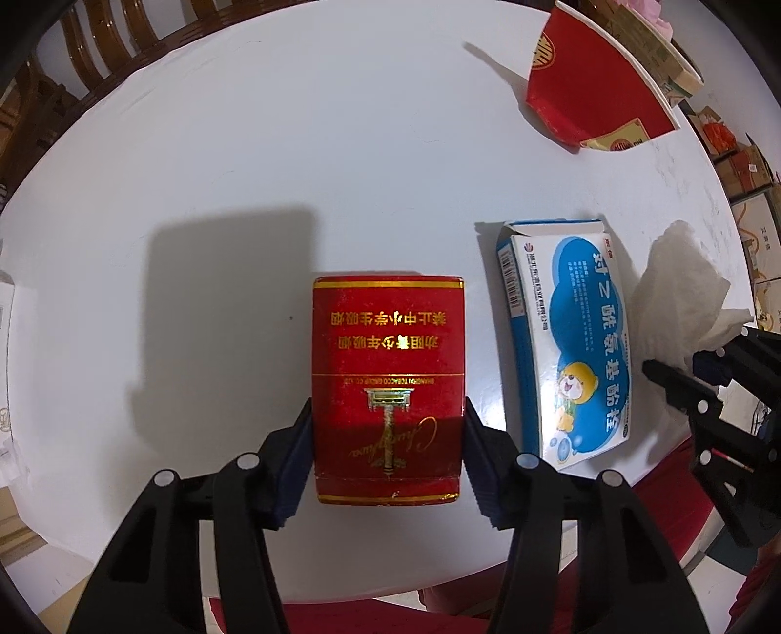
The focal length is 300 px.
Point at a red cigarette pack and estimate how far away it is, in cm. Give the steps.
Position in the image: (388, 369)
Opposite edges: (312, 389), (464, 389)
Size in pixels = 464 - 312 = 152 px
Real size: about 5.4 cm
Depth = focal length * real size / size in pixels = 300 * 5.4 / 152 = 10.7 cm
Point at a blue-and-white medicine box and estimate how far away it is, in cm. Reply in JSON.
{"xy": [565, 336], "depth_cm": 11.7}
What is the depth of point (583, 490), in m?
0.064
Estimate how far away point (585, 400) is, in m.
0.116
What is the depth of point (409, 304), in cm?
10.3
